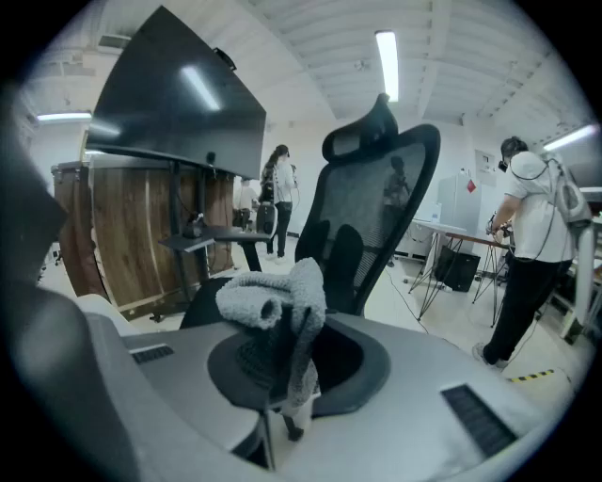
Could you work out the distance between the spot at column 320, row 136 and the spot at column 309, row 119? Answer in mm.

Somewhere around 489 millimetres.

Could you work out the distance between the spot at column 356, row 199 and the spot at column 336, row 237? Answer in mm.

Somewhere around 132 millimetres.

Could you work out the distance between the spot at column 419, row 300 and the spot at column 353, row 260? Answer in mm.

Somewhere around 1509 millimetres.

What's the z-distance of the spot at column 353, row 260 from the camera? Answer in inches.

Somewhere near 13.6 inches.

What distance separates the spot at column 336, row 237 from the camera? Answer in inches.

17.2 inches.

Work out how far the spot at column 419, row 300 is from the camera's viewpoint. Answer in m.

The spot at column 419, row 300 sits about 1.179 metres away.

